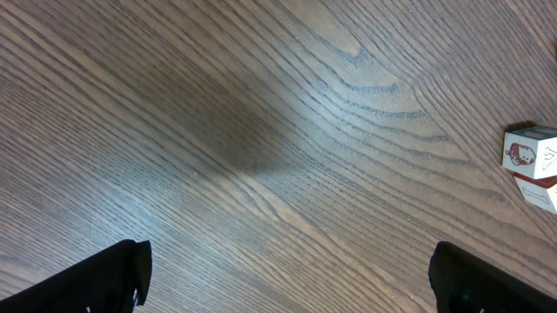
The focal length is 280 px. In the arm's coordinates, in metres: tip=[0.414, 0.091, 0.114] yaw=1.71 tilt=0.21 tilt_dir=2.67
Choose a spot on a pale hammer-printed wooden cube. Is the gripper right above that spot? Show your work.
Pale hammer-printed wooden cube: pixel (531, 143)
Going straight down, the gripper lands at: (258, 155)
Offset right in the picture ~ 0.200 m
Offset up in the picture ~ 0.012 m
Picture right, in the arm's axes = (cos(yaw), sin(yaw)) = (cos(1.71), sin(1.71)) = (-0.139, 0.990)
Picture up, in the arm's axes = (-sin(yaw), cos(yaw)) = (-0.990, -0.139)
Move = offset right * picture right + offset up * picture up = 0.200 * (-0.139, 0.990) + 0.012 * (-0.990, -0.139) = (-0.040, 0.196) m
New position = tip + move = (0.414, 0.091) + (-0.040, 0.196) = (0.374, 0.287) m
Distance to move = sqrt((-0.040)**2 + 0.196**2) = 0.200 m
Lined up (within 0.02 m)? 0.200 >= 0.02, so no
